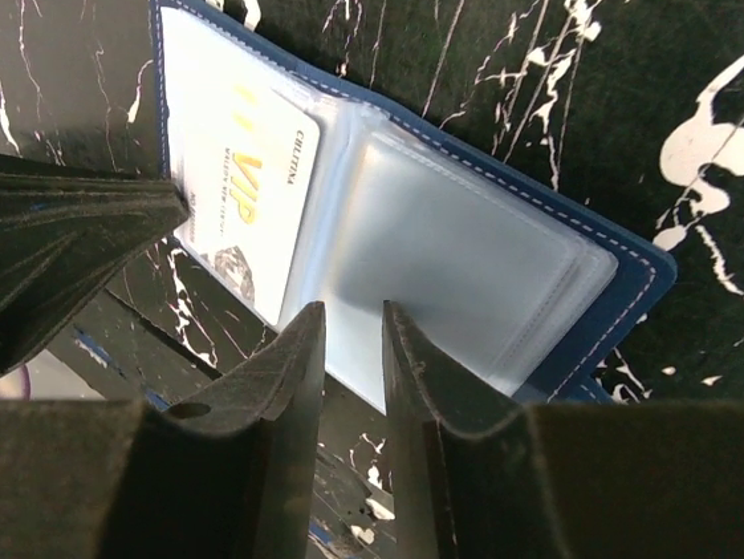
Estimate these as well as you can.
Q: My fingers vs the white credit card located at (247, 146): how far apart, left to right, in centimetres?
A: left by 3.2 centimeters
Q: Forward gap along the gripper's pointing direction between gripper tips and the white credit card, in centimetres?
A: 4.1 centimeters
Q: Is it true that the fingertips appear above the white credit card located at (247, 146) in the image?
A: no
